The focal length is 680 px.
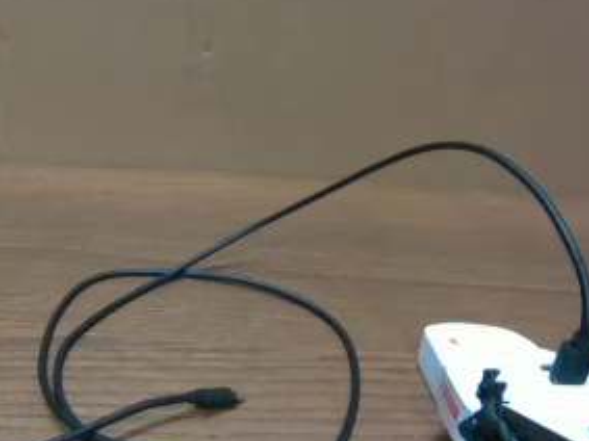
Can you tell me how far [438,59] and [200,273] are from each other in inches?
11.63

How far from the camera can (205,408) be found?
0.360m

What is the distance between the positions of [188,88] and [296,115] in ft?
0.331

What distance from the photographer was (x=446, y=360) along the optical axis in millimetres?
379

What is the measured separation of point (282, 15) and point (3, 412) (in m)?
0.399

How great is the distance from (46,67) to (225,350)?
0.326 m

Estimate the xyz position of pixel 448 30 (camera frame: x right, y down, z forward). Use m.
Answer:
(0.126, -0.162, 0.609)

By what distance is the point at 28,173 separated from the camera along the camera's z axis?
22.93 inches

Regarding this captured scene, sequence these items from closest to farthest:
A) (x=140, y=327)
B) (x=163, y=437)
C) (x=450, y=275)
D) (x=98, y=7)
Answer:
(x=163, y=437), (x=140, y=327), (x=450, y=275), (x=98, y=7)

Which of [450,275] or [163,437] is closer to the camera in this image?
[163,437]

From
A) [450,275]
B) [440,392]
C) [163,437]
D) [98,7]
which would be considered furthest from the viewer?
[98,7]

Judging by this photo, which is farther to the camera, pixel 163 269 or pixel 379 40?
pixel 379 40

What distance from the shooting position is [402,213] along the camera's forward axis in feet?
1.984

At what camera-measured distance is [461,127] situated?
0.651 meters

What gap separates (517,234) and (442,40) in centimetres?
17.3

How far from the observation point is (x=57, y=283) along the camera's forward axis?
1.441ft

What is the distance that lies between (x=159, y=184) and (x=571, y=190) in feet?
1.251

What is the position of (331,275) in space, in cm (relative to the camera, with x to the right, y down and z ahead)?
(2.3, 3.9, 49.9)

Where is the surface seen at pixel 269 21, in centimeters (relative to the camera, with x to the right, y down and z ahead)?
(-2.3, -17.1, 58.4)

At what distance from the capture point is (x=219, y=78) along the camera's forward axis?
1.967ft

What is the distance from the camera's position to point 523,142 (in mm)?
665

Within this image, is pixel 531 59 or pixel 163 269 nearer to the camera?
pixel 163 269

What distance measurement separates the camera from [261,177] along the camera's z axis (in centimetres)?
63.7
